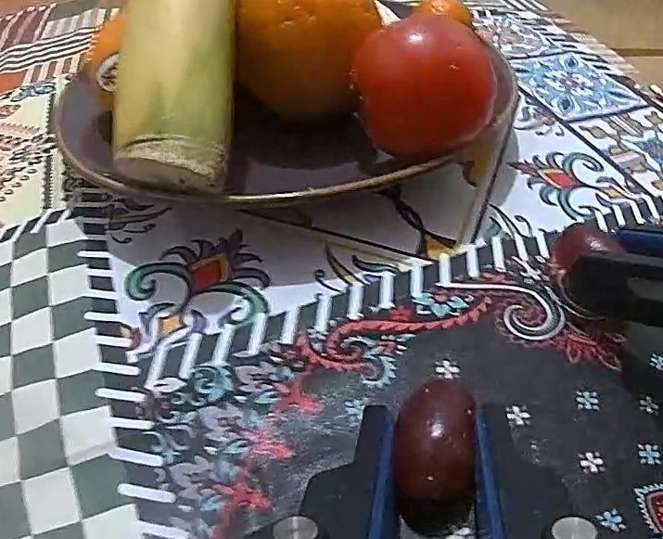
Prompt: I'd like the distance from the camera to pixel (224,518). No need to be exact.
Response: Approximately 5 in.

Prompt: Which of these two is further from the camera: pixel (87,488), pixel (401,210)?
Response: Pixel (401,210).

Prompt: Could you estimate how far pixel (36,363) is from the camera? No need to be exact.
Response: Approximately 6 in.

Prompt: What distance is pixel (116,294) from the camera at? No need to be exact.
Response: Approximately 7 in.

Prompt: Please verify whether the lens is less than 10 in from pixel (103,340).
Response: Yes.

Prompt: What's the depth of pixel (91,146) in this frame? No need to be exact.
Response: Approximately 8 in.

